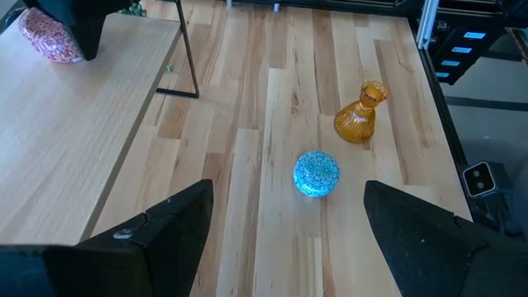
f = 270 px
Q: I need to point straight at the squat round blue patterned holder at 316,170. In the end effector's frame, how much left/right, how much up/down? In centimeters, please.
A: Right by 6.0 cm / down by 9.8 cm
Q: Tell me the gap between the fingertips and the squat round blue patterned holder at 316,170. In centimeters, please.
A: 27.1 cm
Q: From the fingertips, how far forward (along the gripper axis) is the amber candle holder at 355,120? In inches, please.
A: 13.0 in
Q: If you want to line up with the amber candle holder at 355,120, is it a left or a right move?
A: Right
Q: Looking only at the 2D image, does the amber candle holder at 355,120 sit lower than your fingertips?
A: No
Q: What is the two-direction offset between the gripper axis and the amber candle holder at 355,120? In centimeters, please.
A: Right by 13.4 cm / down by 4.7 cm
